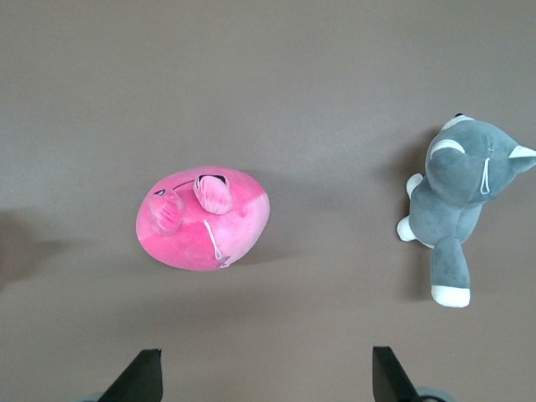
If this photo were rotated a quarter turn counterclockwise, would the grey-and-white plush husky end up below or above the pink toy?
Above.
If the pink toy were pushed sideways until it fit snugly against the grey-and-white plush husky, which way would it travel in the photo, left or right?
Right.
